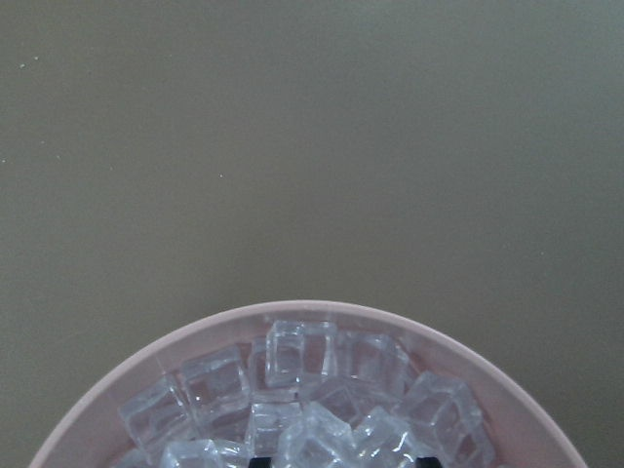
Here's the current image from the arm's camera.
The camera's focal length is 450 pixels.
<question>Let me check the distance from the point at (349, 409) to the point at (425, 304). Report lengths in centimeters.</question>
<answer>About 9.2 cm.</answer>
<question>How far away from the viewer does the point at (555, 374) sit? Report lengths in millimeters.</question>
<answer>About 232 mm.</answer>
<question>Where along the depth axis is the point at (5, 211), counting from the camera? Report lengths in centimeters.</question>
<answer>About 26.2 cm.</answer>
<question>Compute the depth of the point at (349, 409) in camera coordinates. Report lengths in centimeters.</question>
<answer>About 16.8 cm.</answer>
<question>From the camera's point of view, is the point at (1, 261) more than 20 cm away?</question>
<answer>Yes.</answer>
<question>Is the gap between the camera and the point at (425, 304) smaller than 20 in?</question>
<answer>Yes.</answer>
